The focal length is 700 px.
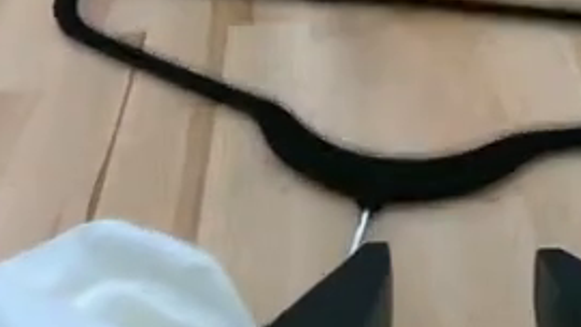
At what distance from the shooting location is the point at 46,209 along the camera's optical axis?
303mm

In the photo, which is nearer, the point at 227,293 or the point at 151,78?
the point at 227,293

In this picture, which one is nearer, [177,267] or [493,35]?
[177,267]

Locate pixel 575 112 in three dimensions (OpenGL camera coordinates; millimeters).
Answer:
(133, 23, -308)

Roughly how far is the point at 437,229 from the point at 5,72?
24.0cm

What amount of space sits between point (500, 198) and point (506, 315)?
56 millimetres

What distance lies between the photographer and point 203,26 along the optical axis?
1.286 ft

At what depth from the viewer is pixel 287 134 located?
0.317 m

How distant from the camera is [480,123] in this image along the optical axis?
0.310m

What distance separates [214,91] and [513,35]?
0.518ft

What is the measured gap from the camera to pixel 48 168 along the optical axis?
0.321 metres

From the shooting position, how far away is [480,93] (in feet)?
1.066

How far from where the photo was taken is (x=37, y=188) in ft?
1.029

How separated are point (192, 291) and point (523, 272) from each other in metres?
0.120

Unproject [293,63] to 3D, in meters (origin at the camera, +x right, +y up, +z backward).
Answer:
(0.003, 0.051, -0.360)

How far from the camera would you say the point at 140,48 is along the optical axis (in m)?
0.383
